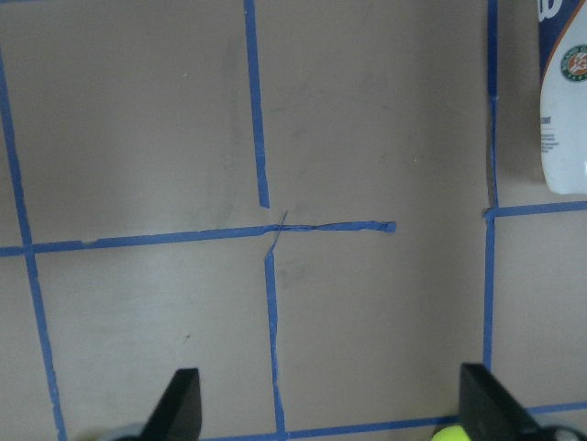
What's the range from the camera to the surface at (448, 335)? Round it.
That's 48 centimetres.
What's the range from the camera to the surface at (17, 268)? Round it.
That's 44 centimetres.
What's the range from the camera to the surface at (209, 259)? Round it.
That's 45 centimetres.
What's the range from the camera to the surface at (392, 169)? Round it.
That's 44 centimetres.
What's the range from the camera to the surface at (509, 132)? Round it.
That's 44 centimetres.
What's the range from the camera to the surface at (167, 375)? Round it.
That's 47 centimetres.
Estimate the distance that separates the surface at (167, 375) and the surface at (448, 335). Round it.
approx 32 centimetres
